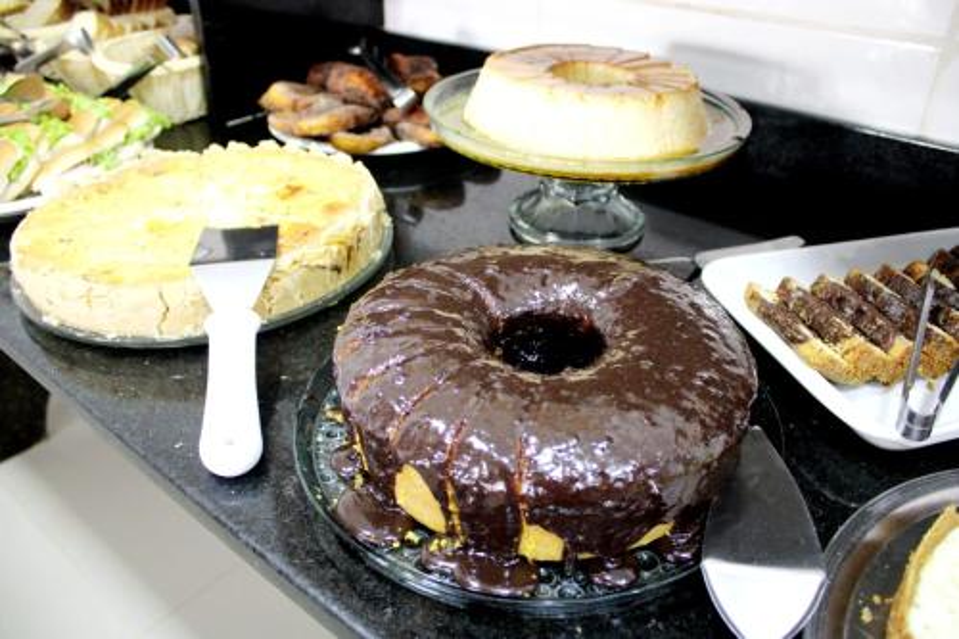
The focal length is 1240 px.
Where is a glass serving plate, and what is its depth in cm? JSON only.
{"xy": [405, 559], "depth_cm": 75.4}
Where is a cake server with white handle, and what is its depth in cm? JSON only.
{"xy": [233, 344], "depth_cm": 87.3}
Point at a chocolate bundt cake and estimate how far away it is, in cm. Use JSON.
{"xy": [537, 409], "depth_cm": 74.1}
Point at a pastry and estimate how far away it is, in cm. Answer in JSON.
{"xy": [165, 219], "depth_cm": 102.6}
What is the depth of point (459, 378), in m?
0.761
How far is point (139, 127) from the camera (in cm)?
126.3
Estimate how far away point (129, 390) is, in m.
0.921
